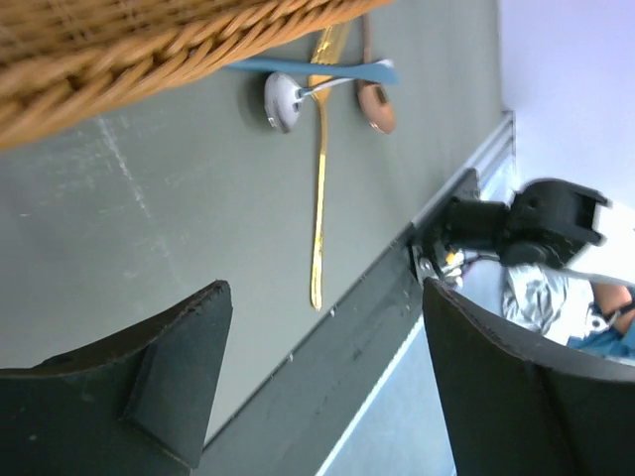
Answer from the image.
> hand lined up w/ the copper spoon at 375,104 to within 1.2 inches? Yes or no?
no
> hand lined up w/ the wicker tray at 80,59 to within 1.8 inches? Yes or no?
no
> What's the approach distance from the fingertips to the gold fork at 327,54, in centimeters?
19.4 centimeters
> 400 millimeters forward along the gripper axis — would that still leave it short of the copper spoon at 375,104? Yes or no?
no
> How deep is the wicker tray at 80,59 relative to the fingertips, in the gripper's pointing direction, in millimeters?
27 millimeters
